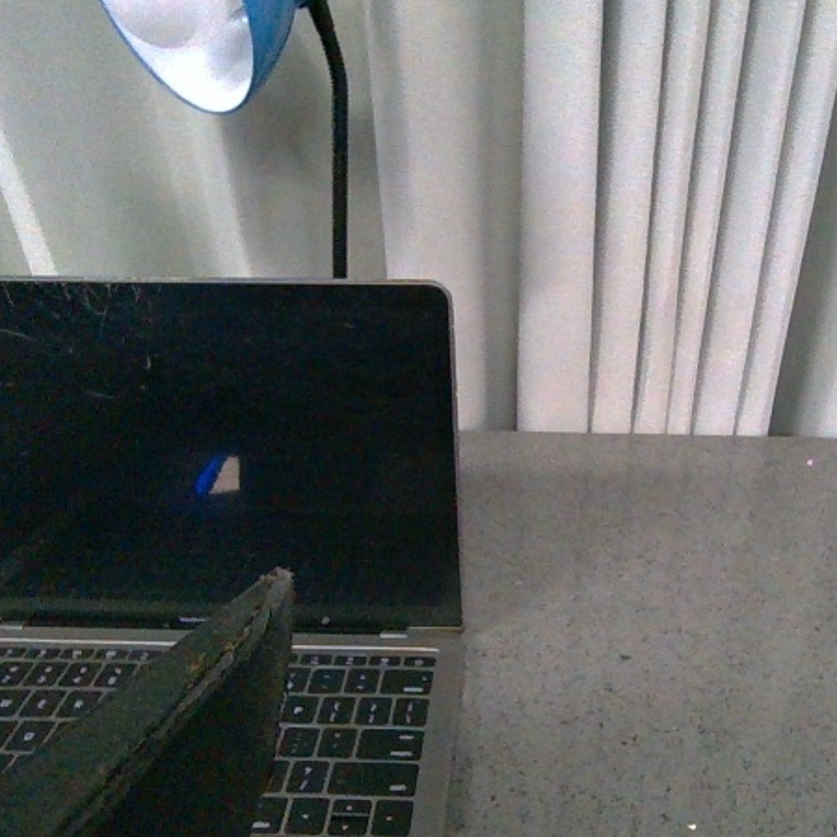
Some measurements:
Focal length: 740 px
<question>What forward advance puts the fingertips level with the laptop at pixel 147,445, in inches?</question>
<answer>Roughly 9.2 inches ahead of the tips.</answer>
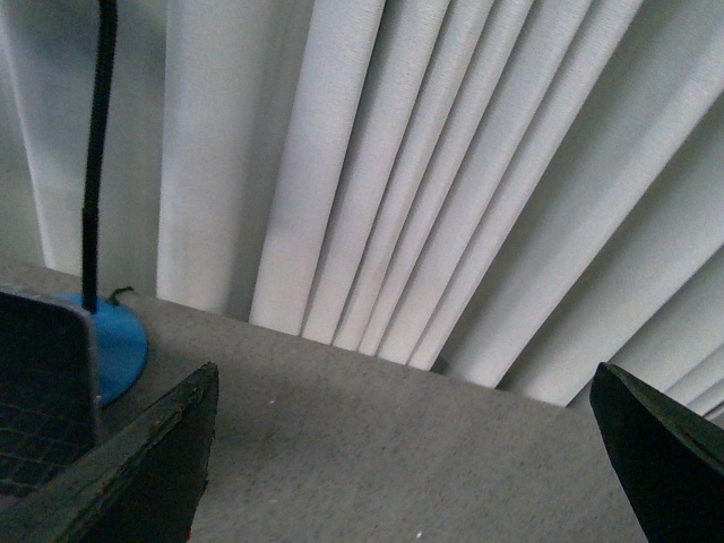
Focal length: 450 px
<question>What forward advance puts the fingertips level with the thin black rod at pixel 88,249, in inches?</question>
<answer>Roughly 9.6 inches ahead of the tips.</answer>
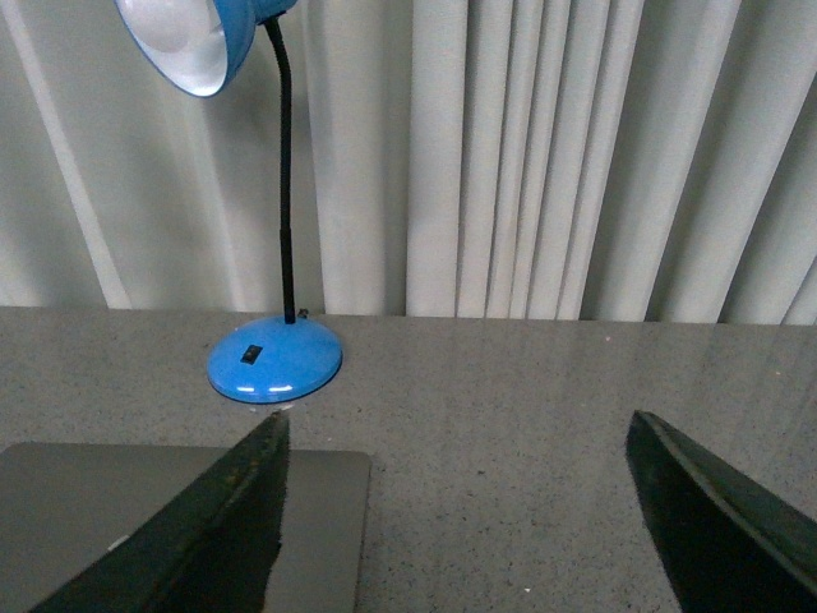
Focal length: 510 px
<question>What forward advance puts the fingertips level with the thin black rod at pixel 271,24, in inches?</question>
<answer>Roughly 15.8 inches ahead of the tips.</answer>
